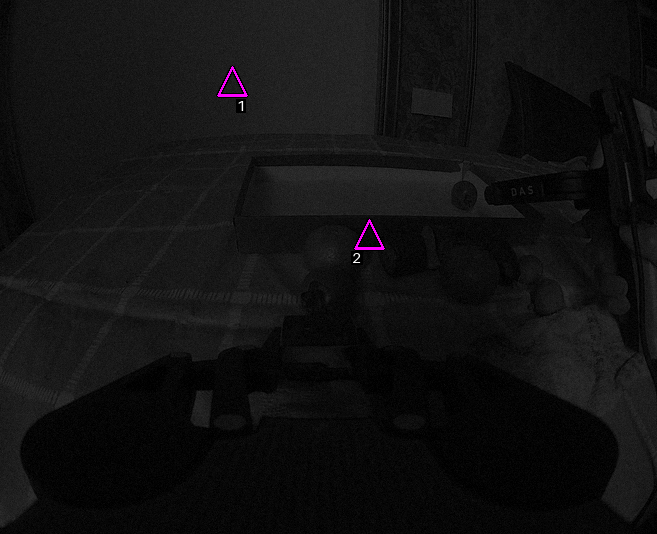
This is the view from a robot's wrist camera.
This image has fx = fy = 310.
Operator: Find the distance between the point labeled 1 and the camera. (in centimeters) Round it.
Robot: Roughly 78cm from the viewpoint.
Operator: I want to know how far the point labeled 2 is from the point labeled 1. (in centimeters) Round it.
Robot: About 80cm.
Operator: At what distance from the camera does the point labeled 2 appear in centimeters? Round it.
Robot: Estimated at 24cm.
